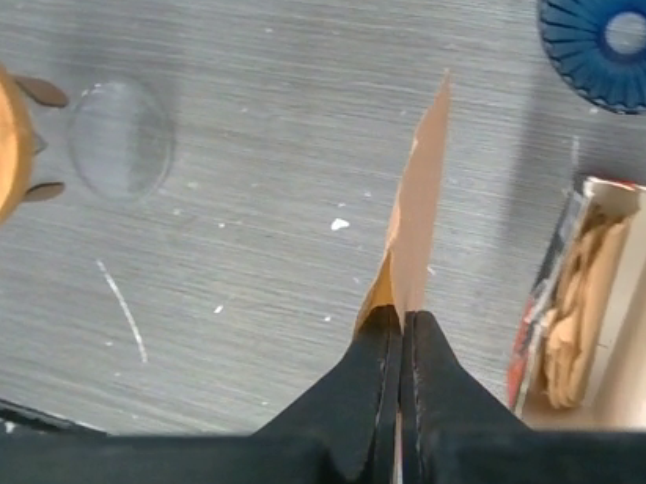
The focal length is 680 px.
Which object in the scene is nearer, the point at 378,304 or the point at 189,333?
the point at 378,304

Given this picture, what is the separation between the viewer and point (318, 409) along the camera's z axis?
0.294 ft

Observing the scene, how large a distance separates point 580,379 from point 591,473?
0.282m

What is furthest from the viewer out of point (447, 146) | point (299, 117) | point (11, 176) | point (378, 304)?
point (299, 117)

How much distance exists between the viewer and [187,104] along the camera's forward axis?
0.467 m

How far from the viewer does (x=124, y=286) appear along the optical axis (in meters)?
0.503

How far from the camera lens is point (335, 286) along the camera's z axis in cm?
44.8

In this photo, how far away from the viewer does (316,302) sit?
0.454 m

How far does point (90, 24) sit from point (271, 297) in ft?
0.733

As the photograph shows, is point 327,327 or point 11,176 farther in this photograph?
point 327,327

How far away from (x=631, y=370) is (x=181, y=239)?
313mm

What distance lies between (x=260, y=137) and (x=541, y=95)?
181mm

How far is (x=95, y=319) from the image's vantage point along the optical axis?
1.694 feet

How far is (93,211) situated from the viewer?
1.653ft

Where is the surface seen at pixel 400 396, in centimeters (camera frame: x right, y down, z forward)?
(1.1, 2.2, 9.6)

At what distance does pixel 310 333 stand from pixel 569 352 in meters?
0.206

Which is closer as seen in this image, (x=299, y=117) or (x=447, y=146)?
(x=447, y=146)

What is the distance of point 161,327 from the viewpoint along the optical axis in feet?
1.633

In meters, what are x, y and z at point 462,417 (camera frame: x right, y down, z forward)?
(0.018, 0.022, 0.084)

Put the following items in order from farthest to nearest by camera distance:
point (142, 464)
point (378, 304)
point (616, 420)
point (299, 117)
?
point (299, 117), point (616, 420), point (378, 304), point (142, 464)

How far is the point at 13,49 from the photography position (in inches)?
20.03

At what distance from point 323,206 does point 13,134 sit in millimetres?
181

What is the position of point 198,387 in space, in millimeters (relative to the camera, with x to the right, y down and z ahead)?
(-85, 102, 494)
